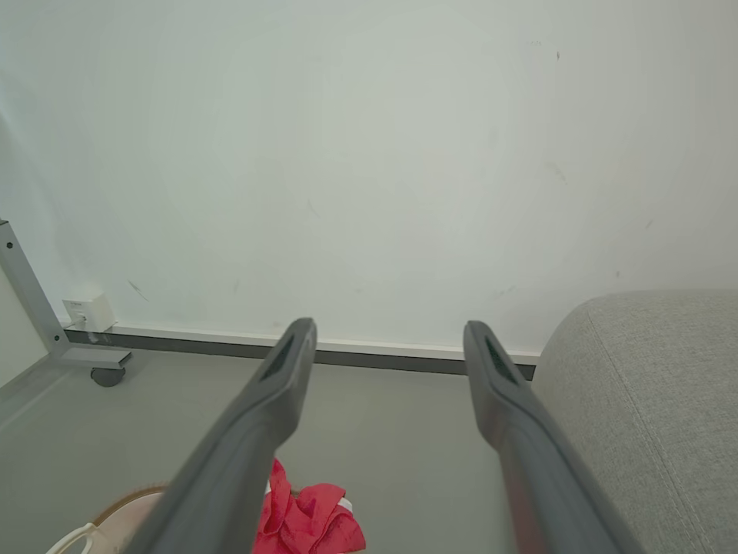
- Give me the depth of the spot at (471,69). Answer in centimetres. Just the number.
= 56.1
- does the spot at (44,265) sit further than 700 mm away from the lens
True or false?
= true
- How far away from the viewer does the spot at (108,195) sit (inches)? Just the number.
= 32.3
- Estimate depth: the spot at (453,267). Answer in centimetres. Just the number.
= 69.9
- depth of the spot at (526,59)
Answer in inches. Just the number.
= 21.2
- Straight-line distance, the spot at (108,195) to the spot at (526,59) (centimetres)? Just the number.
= 82.8
